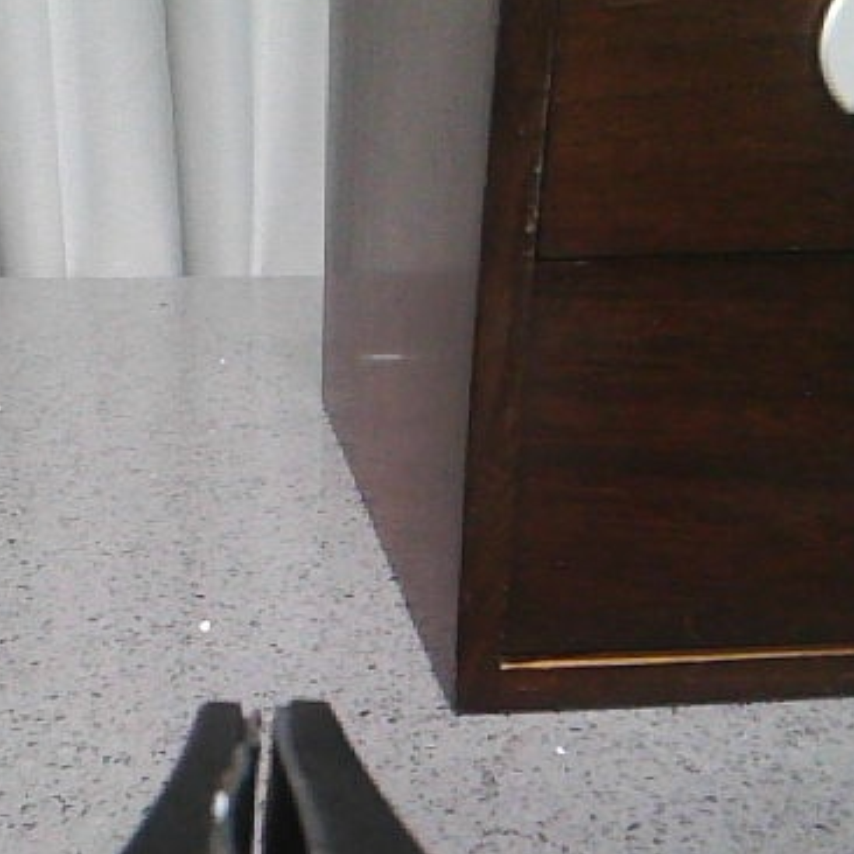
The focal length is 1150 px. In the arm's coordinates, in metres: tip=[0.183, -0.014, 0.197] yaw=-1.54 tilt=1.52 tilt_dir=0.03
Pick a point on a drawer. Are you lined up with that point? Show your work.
Drawer: at (752, 94)
Where the gripper would land if lowered straight down: below the picture
Gap right in the picture ~ 0.106 m
Gap up in the picture ~ 0.158 m
Picture right, in the arm's axes = (cos(yaw), sin(yaw)) = (cos(-1.54), sin(-1.54)) = (0.031, -1.000)
Picture up, in the arm's axes = (-sin(yaw), cos(yaw)) = (1.000, 0.031)
Move = gap right * picture right + gap up * picture up = 0.106 * (0.031, -1.000) + 0.158 * (1.000, 0.031) = (0.161, -0.101) m
Goal = tip + move = (0.183, -0.014) + (0.161, -0.101) = (0.344, -0.115) m
Distance to move = sqrt(0.161**2 + (-0.101)**2) = 0.190 m
Lined up (within 0.02 m)? 0.190 >= 0.02, so no
